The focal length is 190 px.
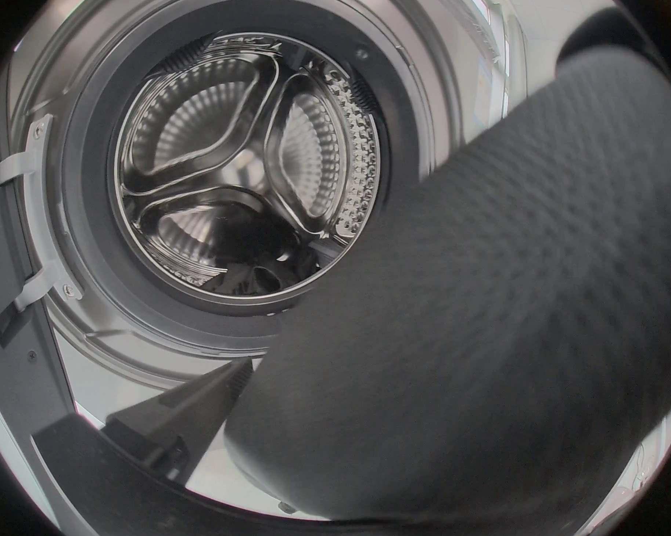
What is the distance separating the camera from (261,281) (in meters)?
0.261

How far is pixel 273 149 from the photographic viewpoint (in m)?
0.333

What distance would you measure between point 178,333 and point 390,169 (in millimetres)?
286

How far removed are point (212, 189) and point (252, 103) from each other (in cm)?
18.6

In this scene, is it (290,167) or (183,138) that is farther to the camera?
(290,167)

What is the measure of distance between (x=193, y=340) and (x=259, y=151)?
0.343m

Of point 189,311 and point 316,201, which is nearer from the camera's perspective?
point 189,311

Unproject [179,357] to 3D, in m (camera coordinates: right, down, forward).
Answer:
(-0.144, 0.085, 0.137)

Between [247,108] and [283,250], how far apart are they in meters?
0.335

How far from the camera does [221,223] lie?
37.2 cm

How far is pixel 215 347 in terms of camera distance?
15.3 cm

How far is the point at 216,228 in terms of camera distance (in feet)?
1.226

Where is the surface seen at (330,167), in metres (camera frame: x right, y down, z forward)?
(-0.013, -0.250, 0.440)

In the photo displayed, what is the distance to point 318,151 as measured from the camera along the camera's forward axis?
40.8 cm

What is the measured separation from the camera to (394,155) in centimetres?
20.3

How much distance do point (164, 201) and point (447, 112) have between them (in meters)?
0.481

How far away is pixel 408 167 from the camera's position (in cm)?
19.1

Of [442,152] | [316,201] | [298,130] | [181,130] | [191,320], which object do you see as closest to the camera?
[191,320]

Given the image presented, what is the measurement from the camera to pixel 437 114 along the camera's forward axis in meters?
0.159

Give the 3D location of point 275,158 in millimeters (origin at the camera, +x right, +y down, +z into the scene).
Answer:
(-123, -224, 345)

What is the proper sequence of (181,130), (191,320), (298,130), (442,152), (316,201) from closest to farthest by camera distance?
(191,320)
(442,152)
(181,130)
(298,130)
(316,201)

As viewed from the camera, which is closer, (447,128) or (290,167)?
(447,128)

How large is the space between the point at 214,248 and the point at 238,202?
0.402 ft
